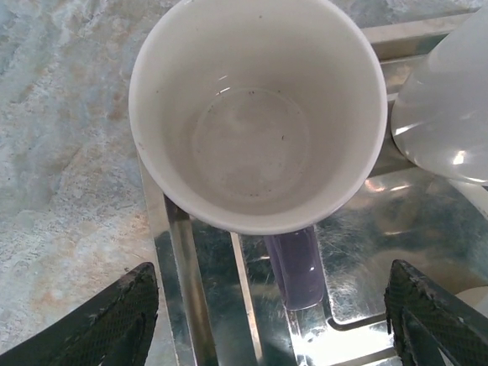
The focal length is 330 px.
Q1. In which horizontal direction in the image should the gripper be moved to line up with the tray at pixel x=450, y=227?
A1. Right

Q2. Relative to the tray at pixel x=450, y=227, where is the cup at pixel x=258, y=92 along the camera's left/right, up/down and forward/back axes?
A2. Left 120 mm, up 82 mm, back 12 mm

